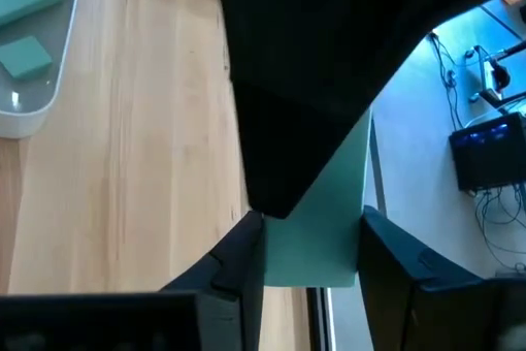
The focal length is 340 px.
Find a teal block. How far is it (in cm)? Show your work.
Pixel: (24, 57)
Opposite edges: (7, 69), (39, 43)
Apparent span = sqrt((39 - 7)**2 + (69 - 43)**2) = 41 px
Physical span ~ 3.7 cm
Depth = focal length * physical span / apparent span = 340 * 3.7 / 41 = 30.7 cm
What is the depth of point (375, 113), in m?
2.15
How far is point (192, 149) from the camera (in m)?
0.40
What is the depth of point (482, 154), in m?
2.47
